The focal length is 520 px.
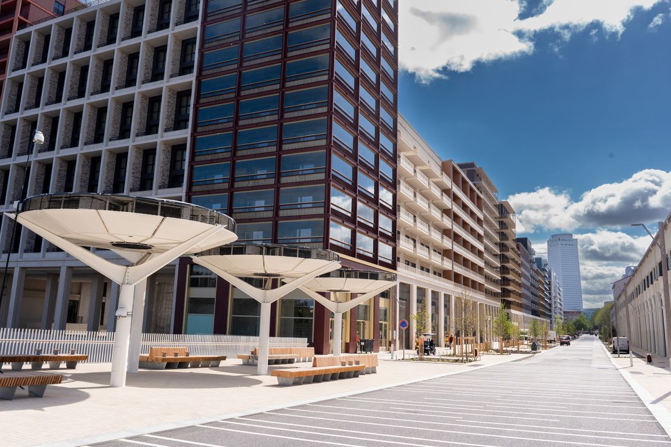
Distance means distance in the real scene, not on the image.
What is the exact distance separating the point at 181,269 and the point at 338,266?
24227 millimetres

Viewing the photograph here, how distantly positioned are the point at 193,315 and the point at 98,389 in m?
29.3

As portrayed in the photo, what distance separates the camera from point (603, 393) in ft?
59.6

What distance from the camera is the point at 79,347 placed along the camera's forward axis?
23781 millimetres

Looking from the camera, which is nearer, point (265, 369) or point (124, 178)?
point (265, 369)

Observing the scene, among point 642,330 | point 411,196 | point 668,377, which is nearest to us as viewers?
point 668,377

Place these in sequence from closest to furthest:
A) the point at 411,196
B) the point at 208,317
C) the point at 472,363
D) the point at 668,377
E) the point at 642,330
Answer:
the point at 668,377 < the point at 472,363 < the point at 208,317 < the point at 411,196 < the point at 642,330

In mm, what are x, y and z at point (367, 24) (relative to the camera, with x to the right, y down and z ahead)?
(3039, -19072, 49969)

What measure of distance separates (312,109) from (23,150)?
33.3m

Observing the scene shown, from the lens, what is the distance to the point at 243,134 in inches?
1769

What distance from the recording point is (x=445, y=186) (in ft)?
239

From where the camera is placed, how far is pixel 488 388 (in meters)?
19.0

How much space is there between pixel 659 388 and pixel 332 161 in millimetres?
26957

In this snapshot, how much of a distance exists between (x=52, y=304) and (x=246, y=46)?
1285 inches

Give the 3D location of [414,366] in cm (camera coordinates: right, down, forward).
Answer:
(451, 811, 2959)

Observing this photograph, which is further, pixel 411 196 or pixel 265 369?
pixel 411 196

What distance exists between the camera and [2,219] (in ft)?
173

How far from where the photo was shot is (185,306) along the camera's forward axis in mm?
43625

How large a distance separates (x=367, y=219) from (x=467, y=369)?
68.0 ft

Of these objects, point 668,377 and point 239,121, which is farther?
point 239,121

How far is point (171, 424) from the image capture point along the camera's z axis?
10039 mm

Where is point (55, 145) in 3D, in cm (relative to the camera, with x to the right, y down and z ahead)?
(-2876, -797, 5356)

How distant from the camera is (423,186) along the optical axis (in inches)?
2463
